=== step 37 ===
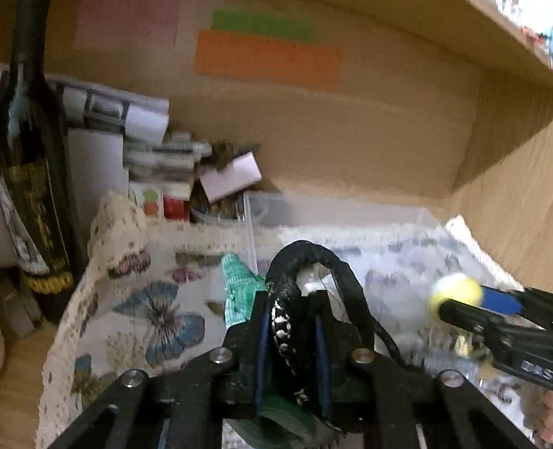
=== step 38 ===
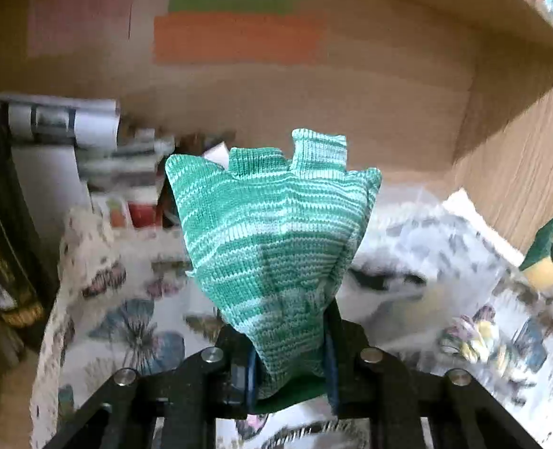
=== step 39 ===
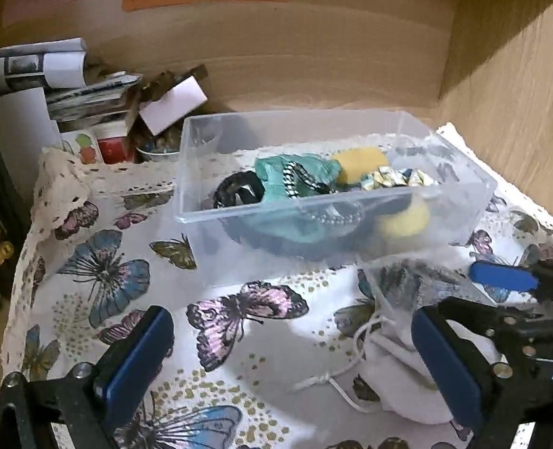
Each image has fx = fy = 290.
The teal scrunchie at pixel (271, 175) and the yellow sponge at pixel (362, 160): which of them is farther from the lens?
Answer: the yellow sponge
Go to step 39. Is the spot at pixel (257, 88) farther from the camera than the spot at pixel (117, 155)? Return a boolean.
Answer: true
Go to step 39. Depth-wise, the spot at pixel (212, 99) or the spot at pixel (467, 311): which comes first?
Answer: The closer one is the spot at pixel (467, 311).
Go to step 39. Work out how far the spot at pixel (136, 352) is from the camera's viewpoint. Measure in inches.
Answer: Close to 3.0 in.
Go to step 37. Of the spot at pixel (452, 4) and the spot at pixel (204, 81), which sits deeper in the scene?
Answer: Probably the spot at pixel (204, 81).
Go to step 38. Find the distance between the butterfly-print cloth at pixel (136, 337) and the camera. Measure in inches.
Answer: 8.5 in.
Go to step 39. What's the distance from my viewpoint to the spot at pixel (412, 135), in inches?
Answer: The camera is 12.1 in from the spot at pixel (412, 135).
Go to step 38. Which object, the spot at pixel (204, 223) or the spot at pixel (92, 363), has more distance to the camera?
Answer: The farther one is the spot at pixel (92, 363).
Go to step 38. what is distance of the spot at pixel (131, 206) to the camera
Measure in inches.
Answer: I'd say 10.5 in.
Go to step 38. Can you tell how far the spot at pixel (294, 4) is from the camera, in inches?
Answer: Somewhere near 11.2 in.
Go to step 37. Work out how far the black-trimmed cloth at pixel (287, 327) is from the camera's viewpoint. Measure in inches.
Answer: The depth is 3.9 in.
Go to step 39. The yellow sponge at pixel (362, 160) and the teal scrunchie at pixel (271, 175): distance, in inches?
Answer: 4.8 in or so.
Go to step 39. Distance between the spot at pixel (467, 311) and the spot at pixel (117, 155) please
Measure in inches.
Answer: My estimate is 12.6 in.
